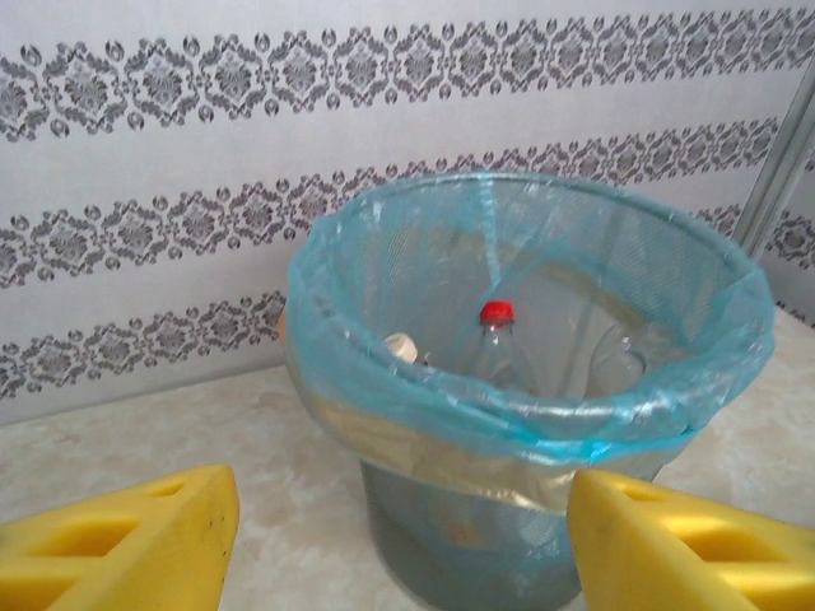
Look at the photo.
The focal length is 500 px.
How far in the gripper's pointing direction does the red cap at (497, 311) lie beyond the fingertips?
34.0 cm more.
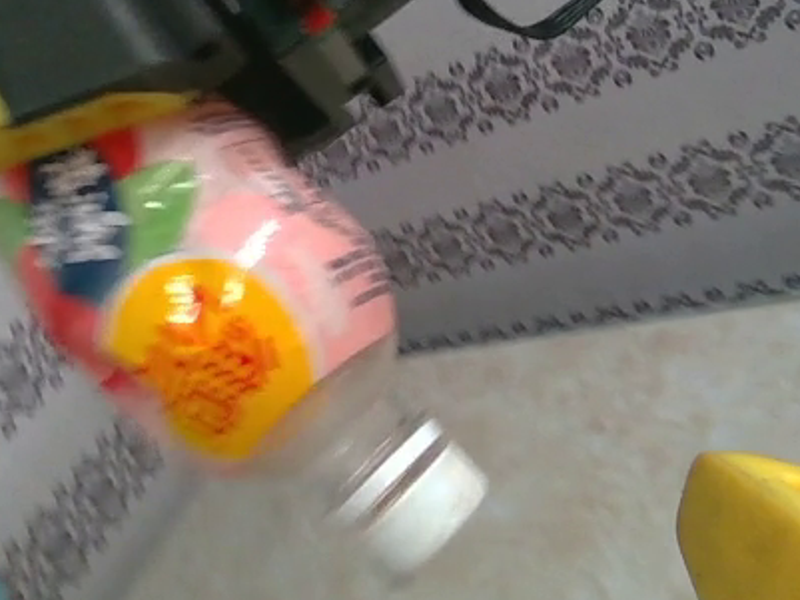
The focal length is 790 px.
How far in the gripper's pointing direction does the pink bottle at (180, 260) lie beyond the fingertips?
6.7 cm more.
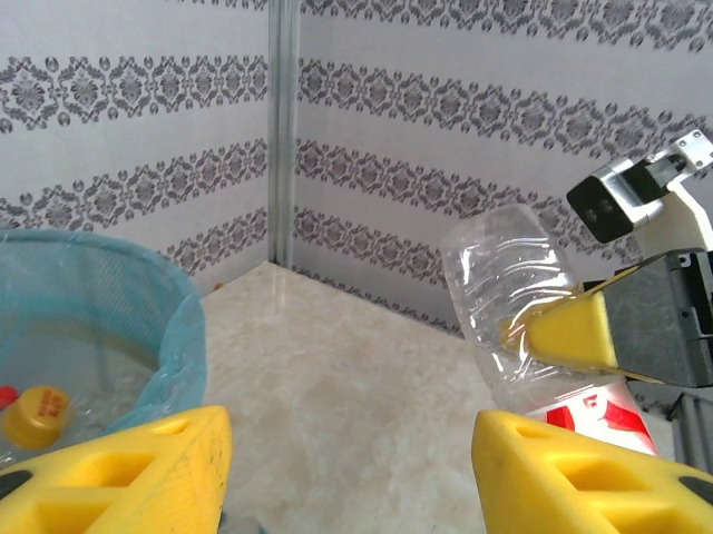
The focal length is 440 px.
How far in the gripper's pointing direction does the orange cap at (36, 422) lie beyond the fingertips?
9.7 cm more.
